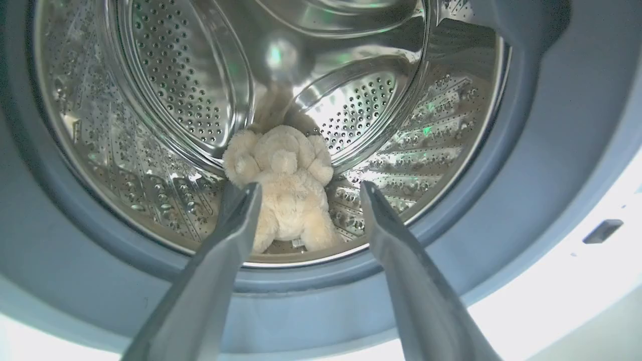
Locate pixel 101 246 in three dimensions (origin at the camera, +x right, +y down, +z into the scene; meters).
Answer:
(-0.135, 0.045, 0.149)

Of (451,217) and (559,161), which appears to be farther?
(451,217)

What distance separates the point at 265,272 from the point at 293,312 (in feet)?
0.158

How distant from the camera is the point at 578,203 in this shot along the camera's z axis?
130mm

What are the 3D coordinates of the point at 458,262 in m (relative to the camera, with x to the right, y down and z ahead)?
(0.114, 0.070, 0.193)

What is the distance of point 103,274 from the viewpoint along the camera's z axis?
0.471ft

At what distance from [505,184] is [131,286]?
0.883 ft

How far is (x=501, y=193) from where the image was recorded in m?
0.176

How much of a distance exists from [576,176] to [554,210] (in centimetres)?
2.4

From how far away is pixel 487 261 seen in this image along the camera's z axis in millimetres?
177

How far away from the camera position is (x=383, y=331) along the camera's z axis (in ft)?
0.636

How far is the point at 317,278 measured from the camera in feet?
0.792

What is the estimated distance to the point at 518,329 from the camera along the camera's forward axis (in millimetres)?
199

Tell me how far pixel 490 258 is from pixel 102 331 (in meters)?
0.254

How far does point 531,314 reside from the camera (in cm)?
18.5

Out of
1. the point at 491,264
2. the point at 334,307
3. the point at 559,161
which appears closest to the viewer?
the point at 559,161

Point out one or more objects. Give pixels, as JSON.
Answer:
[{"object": "washing machine", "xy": [165, 75]}, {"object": "plush toy", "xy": [288, 191]}]

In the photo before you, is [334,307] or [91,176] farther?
[334,307]
